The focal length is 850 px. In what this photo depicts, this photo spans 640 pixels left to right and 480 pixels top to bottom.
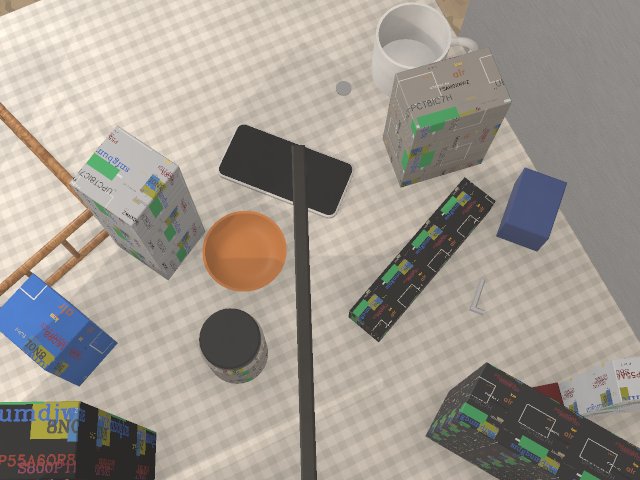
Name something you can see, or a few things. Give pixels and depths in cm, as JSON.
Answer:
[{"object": "box", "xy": [140, 201], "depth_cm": 76.6}, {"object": "mug", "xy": [411, 42], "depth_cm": 103.8}]

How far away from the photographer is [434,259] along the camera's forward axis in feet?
3.030

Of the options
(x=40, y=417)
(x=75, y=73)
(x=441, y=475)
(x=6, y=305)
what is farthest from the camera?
(x=75, y=73)

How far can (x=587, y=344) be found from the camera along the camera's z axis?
93.5cm

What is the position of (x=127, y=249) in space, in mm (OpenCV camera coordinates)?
(-213, 11, 936)

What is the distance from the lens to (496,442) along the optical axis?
0.701 m

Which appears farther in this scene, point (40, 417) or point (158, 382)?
point (158, 382)

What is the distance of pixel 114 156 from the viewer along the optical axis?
77.8 centimetres

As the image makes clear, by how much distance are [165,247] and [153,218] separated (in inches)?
3.32

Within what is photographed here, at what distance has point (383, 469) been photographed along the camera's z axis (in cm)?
89.5

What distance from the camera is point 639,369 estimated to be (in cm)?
74.0

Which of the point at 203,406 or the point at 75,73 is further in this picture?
the point at 75,73

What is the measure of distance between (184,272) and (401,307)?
0.813 ft

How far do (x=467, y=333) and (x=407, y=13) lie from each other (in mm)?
375

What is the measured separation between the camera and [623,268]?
1516 mm

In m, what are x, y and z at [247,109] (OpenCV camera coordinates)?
(-0.087, -0.157, 1.015)

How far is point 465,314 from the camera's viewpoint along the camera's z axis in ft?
3.098

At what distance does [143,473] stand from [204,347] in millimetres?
138
